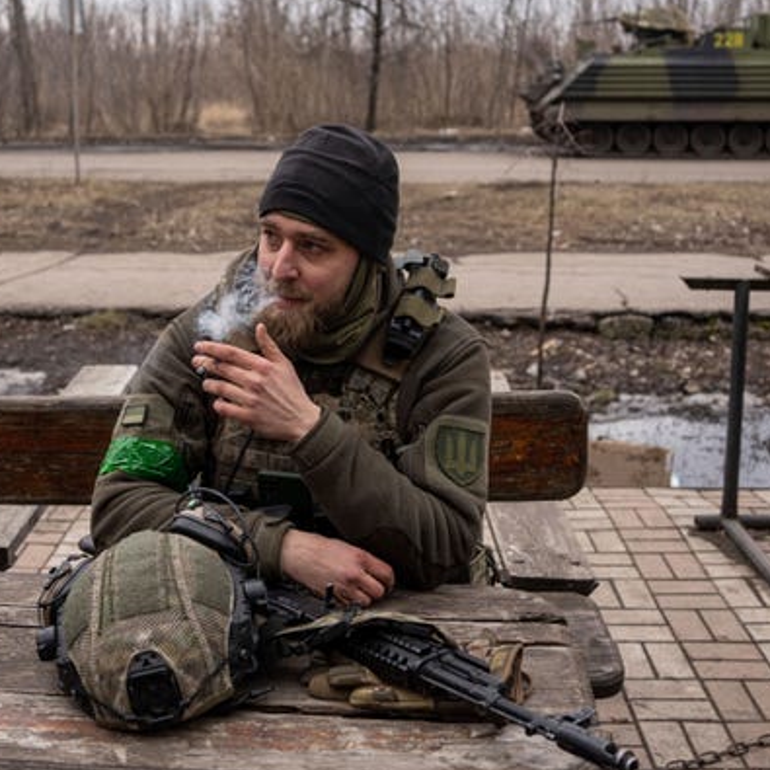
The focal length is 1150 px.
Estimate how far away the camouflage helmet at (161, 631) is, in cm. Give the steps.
Endpoints: (40, 631), (257, 631)
Physical size ≈ 29.8 cm
Size in pixels = 257 - 40 = 217 px
Distance = focal length × physical size / size in pixels = 1150 × 29.8 / 217 = 157.9 cm
